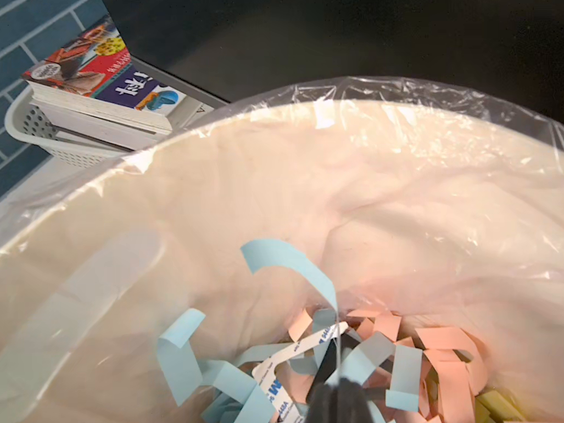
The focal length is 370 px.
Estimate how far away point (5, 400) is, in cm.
13.9
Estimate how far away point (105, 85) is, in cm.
48.8
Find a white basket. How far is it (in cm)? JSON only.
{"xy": [28, 127], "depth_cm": 52.8}
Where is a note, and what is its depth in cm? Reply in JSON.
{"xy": [402, 395], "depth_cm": 23.8}
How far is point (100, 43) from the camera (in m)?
0.549
